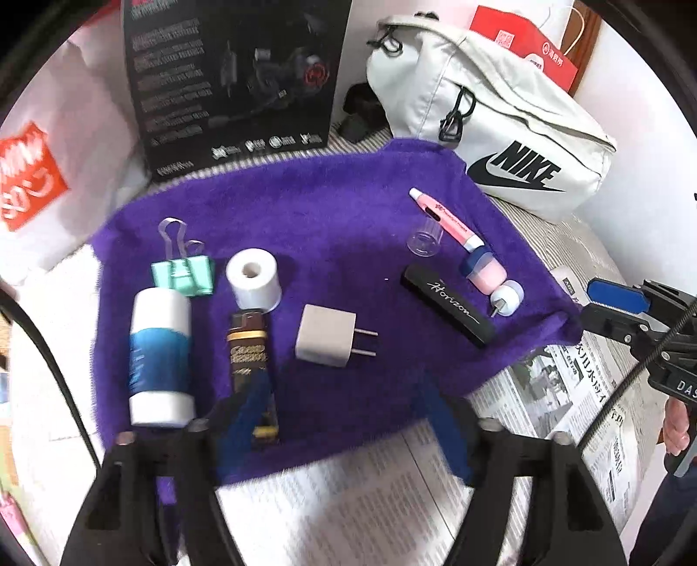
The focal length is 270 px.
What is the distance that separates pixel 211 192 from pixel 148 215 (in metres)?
0.057

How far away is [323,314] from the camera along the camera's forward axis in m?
0.142

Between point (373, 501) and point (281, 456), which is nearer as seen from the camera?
point (281, 456)

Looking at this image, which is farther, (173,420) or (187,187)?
(187,187)

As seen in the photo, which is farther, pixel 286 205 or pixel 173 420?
pixel 286 205

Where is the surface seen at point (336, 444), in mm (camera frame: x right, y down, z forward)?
(-3, 62, 106)

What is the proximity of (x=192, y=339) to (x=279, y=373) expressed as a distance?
0.061 m

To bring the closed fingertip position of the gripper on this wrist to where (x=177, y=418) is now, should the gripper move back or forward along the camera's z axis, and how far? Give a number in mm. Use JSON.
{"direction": "back", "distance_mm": 30}

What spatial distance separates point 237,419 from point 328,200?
19.7 cm

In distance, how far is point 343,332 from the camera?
13.9 cm

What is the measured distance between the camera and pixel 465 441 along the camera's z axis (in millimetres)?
68

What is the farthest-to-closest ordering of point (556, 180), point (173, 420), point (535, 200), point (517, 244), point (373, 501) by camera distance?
point (535, 200) → point (556, 180) → point (517, 244) → point (373, 501) → point (173, 420)

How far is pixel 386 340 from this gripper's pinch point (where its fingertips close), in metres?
0.048

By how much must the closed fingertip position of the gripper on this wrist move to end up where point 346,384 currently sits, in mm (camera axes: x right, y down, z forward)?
(2, 13, 20)

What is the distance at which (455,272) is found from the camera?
8.09 inches

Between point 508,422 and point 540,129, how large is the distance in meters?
0.317

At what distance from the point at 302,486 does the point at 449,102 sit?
0.335m

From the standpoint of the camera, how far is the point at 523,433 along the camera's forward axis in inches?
5.82

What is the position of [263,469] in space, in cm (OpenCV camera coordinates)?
(-3.5, 7.2, 9.6)

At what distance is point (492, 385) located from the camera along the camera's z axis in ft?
0.541

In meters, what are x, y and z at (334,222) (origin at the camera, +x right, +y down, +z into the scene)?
(-0.008, -0.066, 0.213)

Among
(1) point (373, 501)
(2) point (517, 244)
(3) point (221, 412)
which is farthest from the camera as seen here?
(2) point (517, 244)

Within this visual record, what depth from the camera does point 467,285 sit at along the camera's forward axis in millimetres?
200

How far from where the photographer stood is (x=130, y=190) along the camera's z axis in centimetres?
19.7

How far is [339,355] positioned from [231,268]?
0.078 meters

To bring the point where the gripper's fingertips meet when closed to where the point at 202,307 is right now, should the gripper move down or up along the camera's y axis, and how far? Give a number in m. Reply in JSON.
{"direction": "up", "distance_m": 0.032}

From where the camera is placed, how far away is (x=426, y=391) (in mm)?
104
